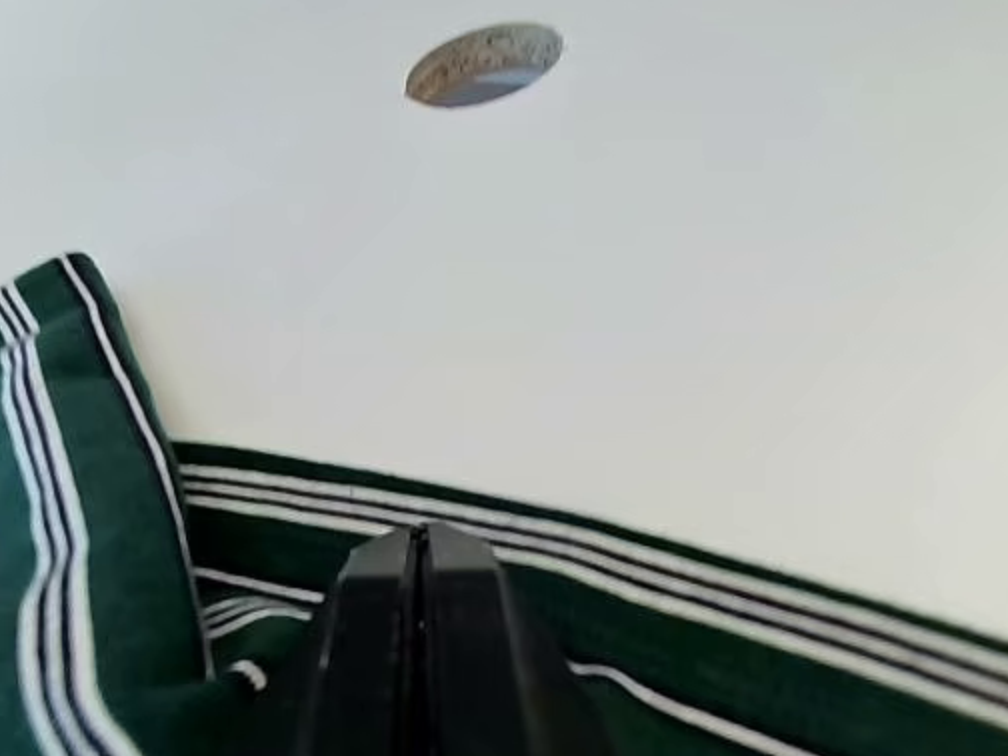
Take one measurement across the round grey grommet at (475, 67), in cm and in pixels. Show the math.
True span ≈ 5.7 cm
Endpoints: (404, 91), (563, 38)
Apparent span = √((563 - 404)² + (91 - 38)²) = 168 px
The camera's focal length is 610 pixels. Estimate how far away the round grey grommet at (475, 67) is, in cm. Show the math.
Depth = focal length · true span / apparent span = 610 · 5.7 / 168 = 20.7 cm
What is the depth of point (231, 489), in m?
0.130
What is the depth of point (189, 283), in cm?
18.4
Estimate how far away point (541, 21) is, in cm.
21.7
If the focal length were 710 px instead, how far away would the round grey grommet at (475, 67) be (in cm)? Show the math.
Depth = focal length · true span / apparent span = 710 · 5.7 / 168 = 24.1 cm
